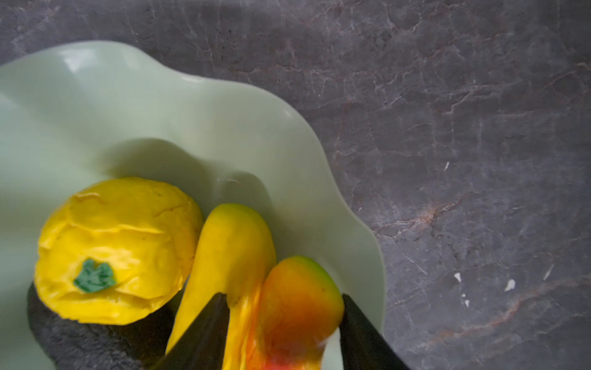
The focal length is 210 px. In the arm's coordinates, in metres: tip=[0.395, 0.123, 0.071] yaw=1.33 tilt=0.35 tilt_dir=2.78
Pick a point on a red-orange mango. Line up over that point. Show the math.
Red-orange mango: at (298, 304)
Spot straight below the gripper: (284, 302)
Error right in the picture ≈ 0.005 m
Error up in the picture ≈ 0.006 m
Picture right, in the arm's axes = (cos(yaw), sin(yaw)) = (cos(1.33), sin(1.33)) = (0.238, 0.971)
Picture up, in the arm's axes = (-sin(yaw), cos(yaw)) = (-0.971, 0.238)
Move = error right * picture right + error up * picture up = 0.005 * (0.238, 0.971) + 0.006 * (-0.971, 0.238) = (-0.005, 0.006) m
Goal = tip + move = (0.395, 0.123) + (-0.005, 0.006) = (0.390, 0.129) m
Distance to move = sqrt((-0.005)^2 + 0.006^2) = 0.008 m
Lined up before moving (within 0.02 m)? 0.008 < 0.02, so yes
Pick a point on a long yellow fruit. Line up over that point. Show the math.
Long yellow fruit: at (233, 250)
Spot straight below the gripper: (284, 302)
Error right in the picture ≈ -0.024 m
Error up in the picture ≈ 0.020 m
Picture right, in the arm's axes = (cos(yaw), sin(yaw)) = (cos(1.33), sin(1.33)) = (0.238, 0.971)
Picture up, in the arm's axes = (-sin(yaw), cos(yaw)) = (-0.971, 0.238)
Move = error right * picture right + error up * picture up = -0.024 * (0.238, 0.971) + 0.020 * (-0.971, 0.238) = (-0.025, -0.019) m
Goal = tip + move = (0.395, 0.123) + (-0.025, -0.019) = (0.370, 0.104) m
Distance to move = sqrt((-0.025)^2 + (-0.019)^2) = 0.031 m
Lined up before moving (within 0.02 m)? 0.031 >= 0.02, so no
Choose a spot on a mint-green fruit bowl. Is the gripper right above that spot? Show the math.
Mint-green fruit bowl: at (192, 106)
Spot straight below the gripper: (284, 302)
Error right in the picture ≈ -0.041 m
Error up in the picture ≈ 0.082 m
Picture right, in the arm's axes = (cos(yaw), sin(yaw)) = (cos(1.33), sin(1.33)) = (0.238, 0.971)
Picture up, in the arm's axes = (-sin(yaw), cos(yaw)) = (-0.971, 0.238)
Move = error right * picture right + error up * picture up = -0.041 * (0.238, 0.971) + 0.082 * (-0.971, 0.238) = (-0.089, -0.020) m
Goal = tip + move = (0.395, 0.123) + (-0.089, -0.020) = (0.306, 0.103) m
Distance to move = sqrt((-0.089)^2 + (-0.020)^2) = 0.091 m
Lined up (within 0.02 m)? 0.091 >= 0.02, so no
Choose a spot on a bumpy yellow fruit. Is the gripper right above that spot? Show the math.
Bumpy yellow fruit: at (118, 250)
Spot straight below the gripper: (284, 302)
Error right in the picture ≈ -0.069 m
Error up in the picture ≈ 0.026 m
Picture right, in the arm's axes = (cos(yaw), sin(yaw)) = (cos(1.33), sin(1.33)) = (0.238, 0.971)
Picture up, in the arm's axes = (-sin(yaw), cos(yaw)) = (-0.971, 0.238)
Move = error right * picture right + error up * picture up = -0.069 * (0.238, 0.971) + 0.026 * (-0.971, 0.238) = (-0.042, -0.061) m
Goal = tip + move = (0.395, 0.123) + (-0.042, -0.061) = (0.353, 0.062) m
Distance to move = sqrt((-0.042)^2 + (-0.061)^2) = 0.074 m
Lined up (within 0.02 m)? 0.074 >= 0.02, so no
